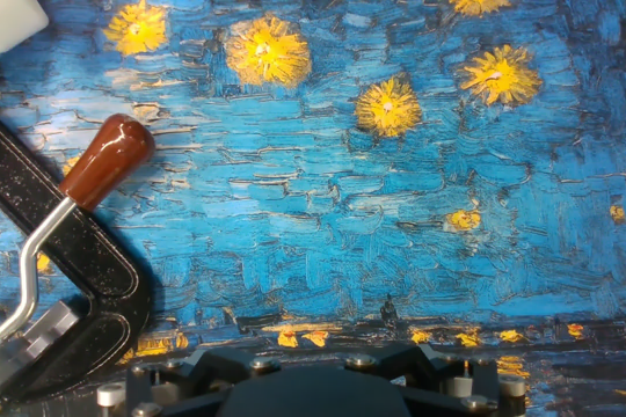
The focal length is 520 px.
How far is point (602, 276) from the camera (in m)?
0.422
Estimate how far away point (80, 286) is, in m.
0.400
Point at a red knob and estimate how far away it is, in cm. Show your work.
Location: (122, 146)
Endpoints: (76, 202), (139, 124)
Apparent size = √((139 − 76)² + (202 − 124)²) = 100 px
Actual size ≈ 7.1 cm
Depth = focal length × actual size ÷ apparent size = 520 × 7.1 ÷ 100 = 36.9 cm
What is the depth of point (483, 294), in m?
0.421
